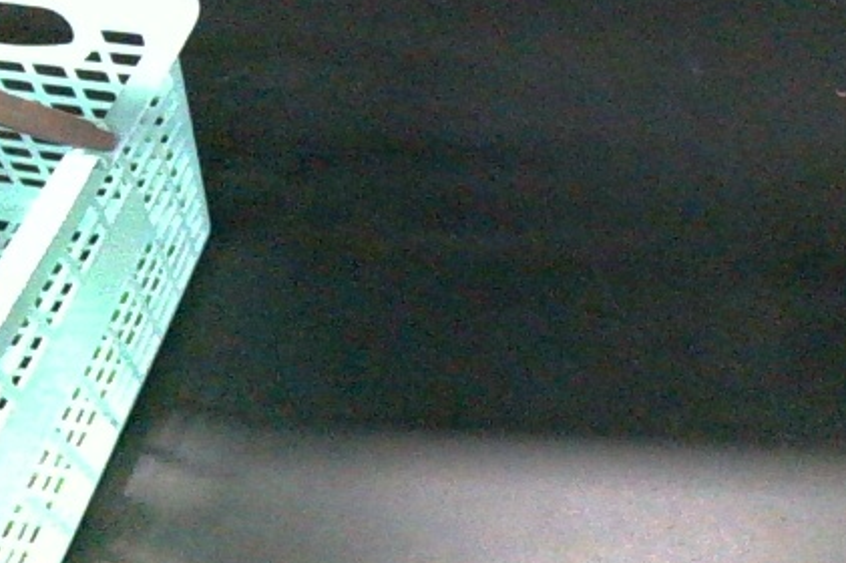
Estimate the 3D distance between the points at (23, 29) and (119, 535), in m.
0.30
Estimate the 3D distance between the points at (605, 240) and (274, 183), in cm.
23.9
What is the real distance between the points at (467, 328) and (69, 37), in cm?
31.7
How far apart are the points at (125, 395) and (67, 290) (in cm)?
11.9
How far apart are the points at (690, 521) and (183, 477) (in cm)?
30.8
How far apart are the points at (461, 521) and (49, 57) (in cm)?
37.9
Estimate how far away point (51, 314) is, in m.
0.37
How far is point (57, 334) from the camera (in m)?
0.37
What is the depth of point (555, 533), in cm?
45.6
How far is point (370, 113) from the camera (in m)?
0.67
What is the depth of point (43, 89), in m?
0.50
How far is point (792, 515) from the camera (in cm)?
46.0
